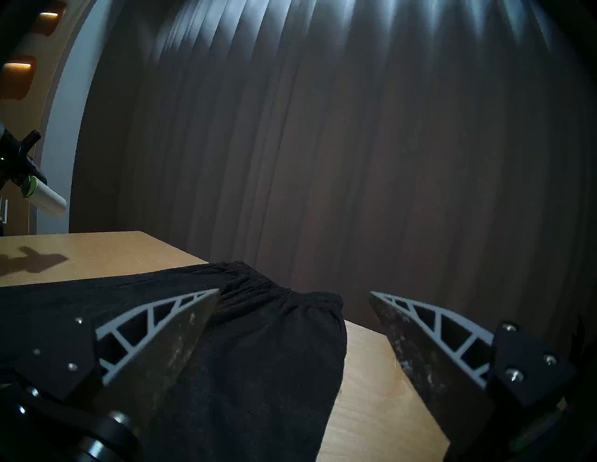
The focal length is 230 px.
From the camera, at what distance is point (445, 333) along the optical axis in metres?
0.071

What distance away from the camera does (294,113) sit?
1.177 m

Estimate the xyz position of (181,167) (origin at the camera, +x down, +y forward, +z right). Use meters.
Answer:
(-0.450, 1.571, -0.817)

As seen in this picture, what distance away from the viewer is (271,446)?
0.545ft

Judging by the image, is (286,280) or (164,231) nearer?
(286,280)

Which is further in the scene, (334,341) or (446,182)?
(446,182)

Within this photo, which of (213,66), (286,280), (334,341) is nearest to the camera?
(334,341)

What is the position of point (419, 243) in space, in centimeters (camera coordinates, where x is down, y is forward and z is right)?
(6.0, 94.0, 53.3)

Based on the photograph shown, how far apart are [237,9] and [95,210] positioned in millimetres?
2099

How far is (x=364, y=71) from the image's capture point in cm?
102.7

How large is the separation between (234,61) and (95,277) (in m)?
1.537

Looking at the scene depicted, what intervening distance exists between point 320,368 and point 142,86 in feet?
8.627

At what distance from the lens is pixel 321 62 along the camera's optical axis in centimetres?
111.1

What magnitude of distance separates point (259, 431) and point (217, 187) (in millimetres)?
1389

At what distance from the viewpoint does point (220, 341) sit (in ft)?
0.984

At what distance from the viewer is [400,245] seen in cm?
97.7

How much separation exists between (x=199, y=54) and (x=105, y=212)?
1675mm

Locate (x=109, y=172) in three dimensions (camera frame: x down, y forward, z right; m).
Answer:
(-0.539, 1.913, -1.755)

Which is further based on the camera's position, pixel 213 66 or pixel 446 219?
pixel 213 66

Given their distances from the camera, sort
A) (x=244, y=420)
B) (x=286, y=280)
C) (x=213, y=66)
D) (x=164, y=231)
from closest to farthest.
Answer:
(x=244, y=420), (x=286, y=280), (x=213, y=66), (x=164, y=231)

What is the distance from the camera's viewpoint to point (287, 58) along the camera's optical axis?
118.0cm

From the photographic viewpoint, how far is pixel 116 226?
2027mm

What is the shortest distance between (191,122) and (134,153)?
79.8 cm
